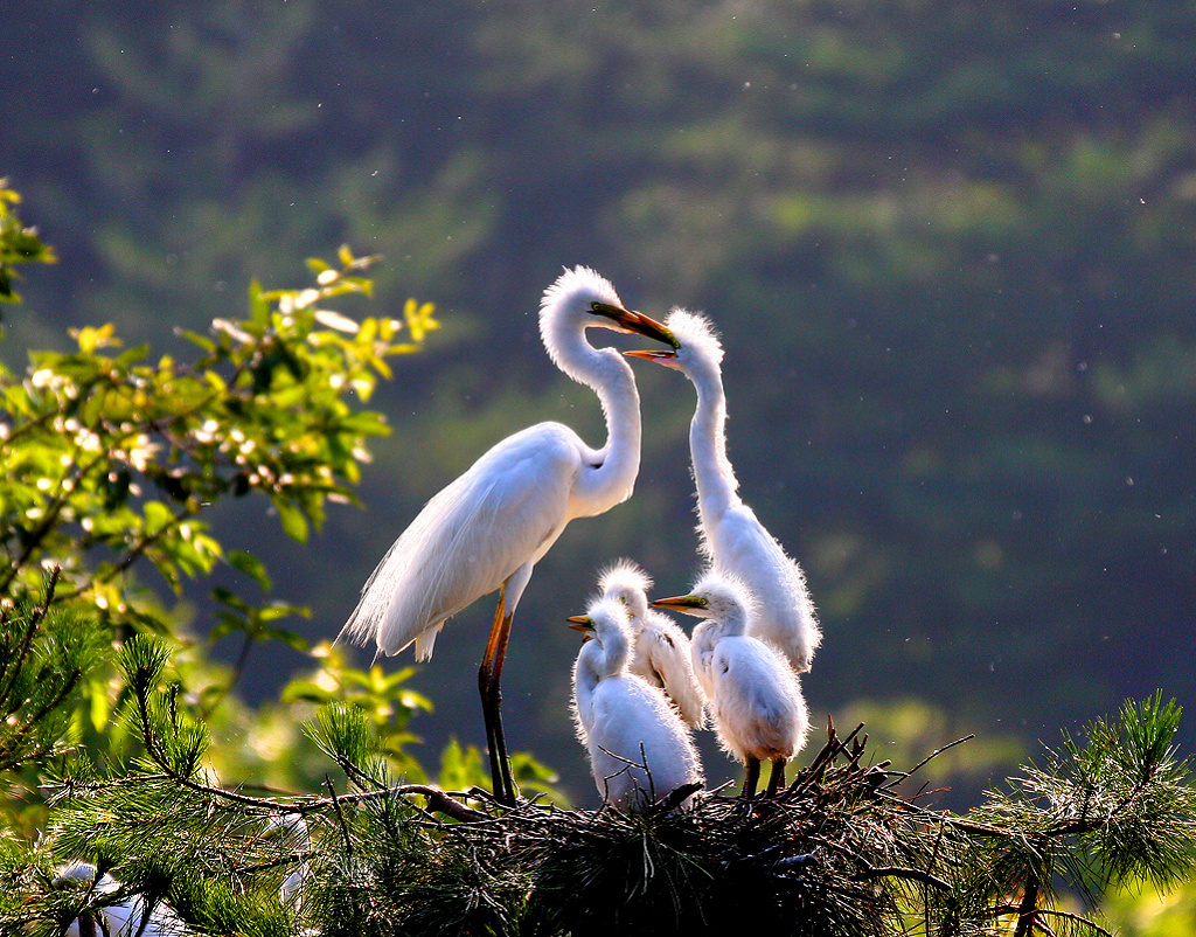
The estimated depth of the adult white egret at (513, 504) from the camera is 2.2 meters.
